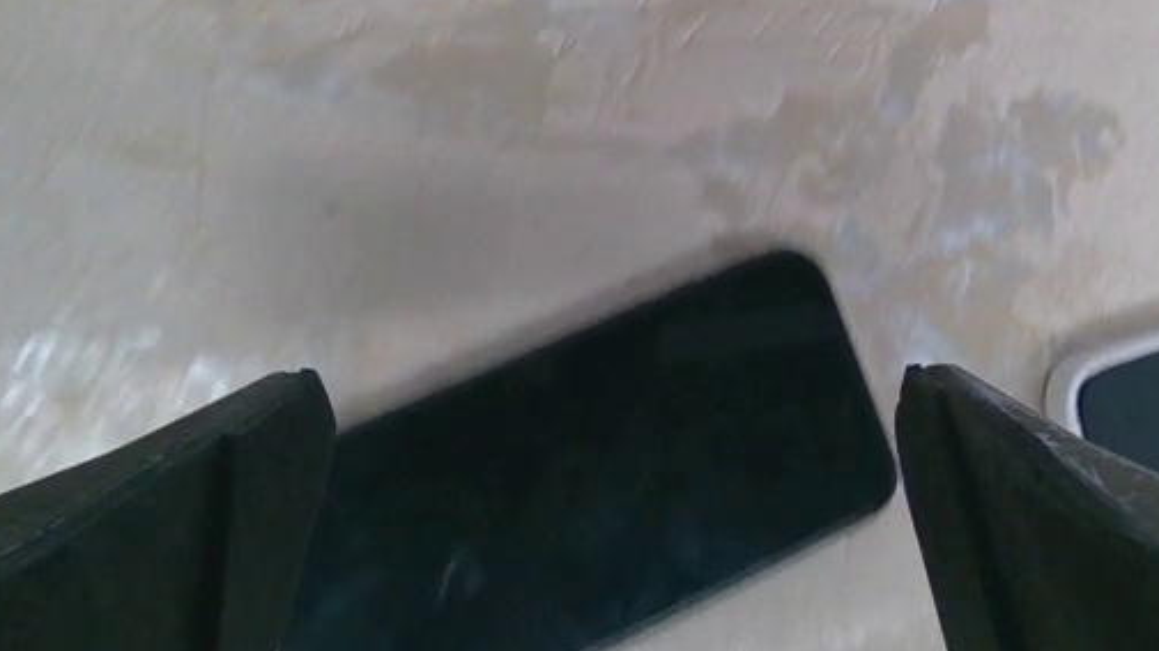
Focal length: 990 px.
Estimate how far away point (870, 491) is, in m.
0.245
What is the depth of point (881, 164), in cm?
25.7
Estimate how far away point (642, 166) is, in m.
0.238
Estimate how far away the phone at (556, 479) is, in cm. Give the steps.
Real span ~ 6.9 cm
Endpoints: (502, 366), (631, 633)
Apparent span = sqrt((631 - 502)**2 + (633 - 366)**2) = 297 px
Distance from the camera = focal length * real span / apparent span = 990 * 6.9 / 297 = 23.0 cm
